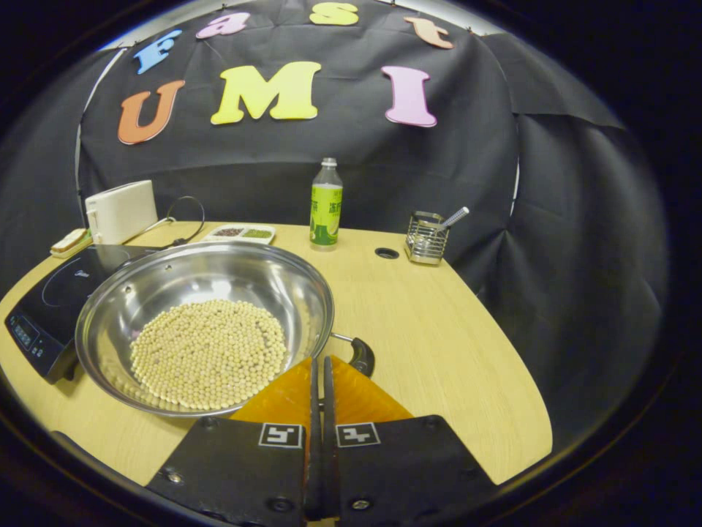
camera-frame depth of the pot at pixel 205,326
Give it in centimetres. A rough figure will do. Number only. 23
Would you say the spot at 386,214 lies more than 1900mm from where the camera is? No
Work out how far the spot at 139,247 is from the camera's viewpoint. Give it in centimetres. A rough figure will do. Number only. 31
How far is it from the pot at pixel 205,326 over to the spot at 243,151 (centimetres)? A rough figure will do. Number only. 65
